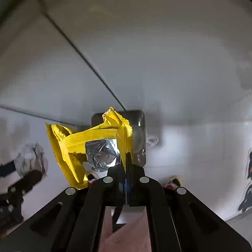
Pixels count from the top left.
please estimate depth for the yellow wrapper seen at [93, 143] Roughly 10.7 cm from the viewpoint.
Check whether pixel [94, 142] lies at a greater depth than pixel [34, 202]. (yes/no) no
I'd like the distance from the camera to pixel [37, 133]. About 40.2 cm.
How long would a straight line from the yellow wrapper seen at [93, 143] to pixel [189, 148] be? approx 68.4 cm
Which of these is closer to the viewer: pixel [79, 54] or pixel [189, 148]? Should be pixel [79, 54].
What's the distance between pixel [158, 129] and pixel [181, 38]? I'd say 63.4 cm.
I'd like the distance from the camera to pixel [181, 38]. Looks like 7.7 cm.
